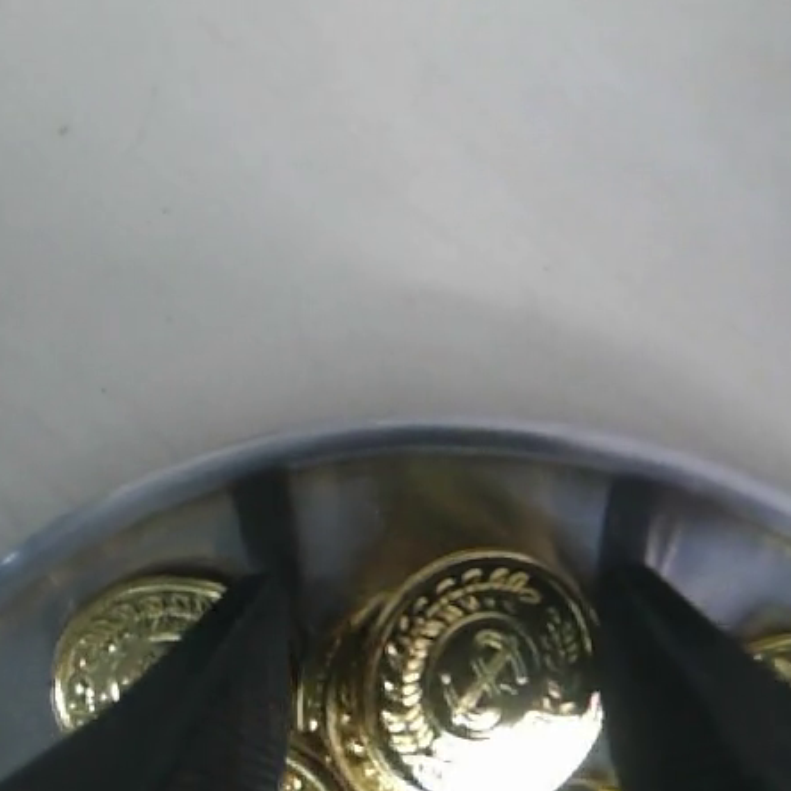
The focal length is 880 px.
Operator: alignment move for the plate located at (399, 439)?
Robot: You'd go 0.2 inches to the left and 1.0 inches up.
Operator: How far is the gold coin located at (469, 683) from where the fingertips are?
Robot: I estimate 0.3 inches.
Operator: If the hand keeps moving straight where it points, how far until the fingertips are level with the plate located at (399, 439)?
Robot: That'd be 0.5 inches.
